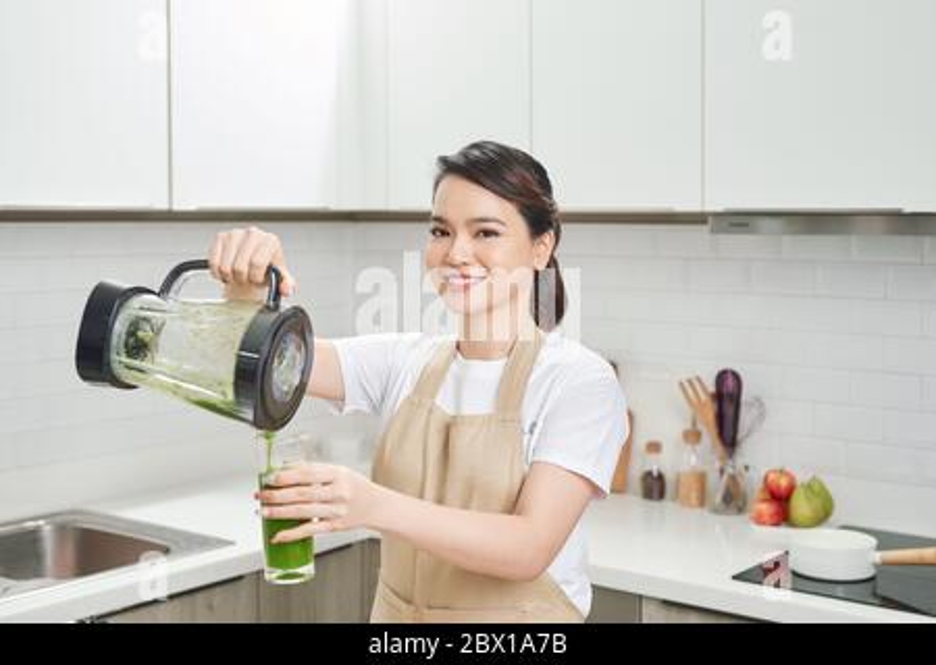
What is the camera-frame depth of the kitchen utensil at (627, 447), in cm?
348.2
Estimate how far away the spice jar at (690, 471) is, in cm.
332.8
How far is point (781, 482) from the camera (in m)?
3.096
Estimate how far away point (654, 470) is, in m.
3.406
